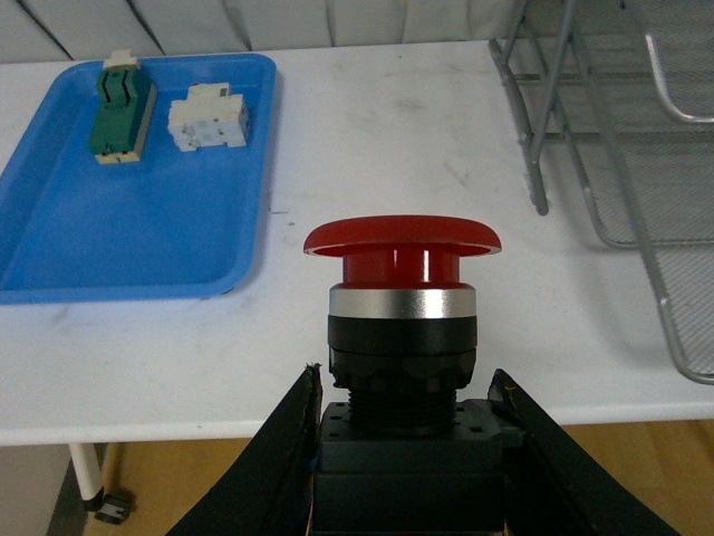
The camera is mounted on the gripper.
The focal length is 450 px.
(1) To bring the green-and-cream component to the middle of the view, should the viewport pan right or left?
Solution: left
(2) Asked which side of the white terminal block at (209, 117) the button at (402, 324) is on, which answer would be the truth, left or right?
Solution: right
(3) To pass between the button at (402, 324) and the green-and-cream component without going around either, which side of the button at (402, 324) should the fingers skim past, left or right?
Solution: left
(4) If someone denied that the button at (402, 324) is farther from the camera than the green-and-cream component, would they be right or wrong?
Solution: right
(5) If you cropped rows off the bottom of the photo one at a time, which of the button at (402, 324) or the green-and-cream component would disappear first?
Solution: the button
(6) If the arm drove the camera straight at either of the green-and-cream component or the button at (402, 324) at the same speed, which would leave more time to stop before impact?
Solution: the green-and-cream component
